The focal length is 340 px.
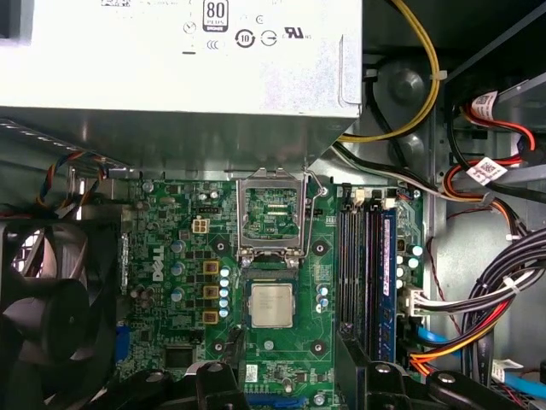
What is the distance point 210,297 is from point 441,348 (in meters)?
0.160

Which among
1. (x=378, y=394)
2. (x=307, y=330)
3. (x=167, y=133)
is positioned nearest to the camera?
(x=378, y=394)

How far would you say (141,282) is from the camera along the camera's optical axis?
0.832 ft

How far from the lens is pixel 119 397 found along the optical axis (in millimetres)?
91

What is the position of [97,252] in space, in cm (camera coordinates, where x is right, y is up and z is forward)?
(-10.0, -2.5, 19.1)

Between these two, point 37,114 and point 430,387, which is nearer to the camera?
point 430,387

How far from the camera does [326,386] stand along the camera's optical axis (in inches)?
10.13

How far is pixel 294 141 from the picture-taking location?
0.159 m

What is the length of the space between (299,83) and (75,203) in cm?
16.1

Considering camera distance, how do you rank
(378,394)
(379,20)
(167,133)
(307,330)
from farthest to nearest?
1. (307,330)
2. (379,20)
3. (167,133)
4. (378,394)

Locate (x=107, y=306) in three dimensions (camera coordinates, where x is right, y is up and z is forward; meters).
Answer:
(-0.100, -0.058, 0.201)

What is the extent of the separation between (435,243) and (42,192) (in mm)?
273

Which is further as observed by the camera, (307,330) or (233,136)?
(307,330)

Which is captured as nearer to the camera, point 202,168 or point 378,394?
point 378,394

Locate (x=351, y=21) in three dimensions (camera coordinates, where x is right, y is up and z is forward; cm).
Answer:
(2.8, 6.7, 11.9)

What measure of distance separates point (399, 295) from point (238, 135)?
0.594ft

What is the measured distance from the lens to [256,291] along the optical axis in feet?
0.820

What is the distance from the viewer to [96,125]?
0.451ft

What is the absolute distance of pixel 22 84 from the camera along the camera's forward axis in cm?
11.4

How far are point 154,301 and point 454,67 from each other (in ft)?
0.984

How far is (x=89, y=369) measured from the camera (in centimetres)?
18.3

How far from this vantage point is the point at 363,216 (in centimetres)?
25.7

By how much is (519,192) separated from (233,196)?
0.611ft
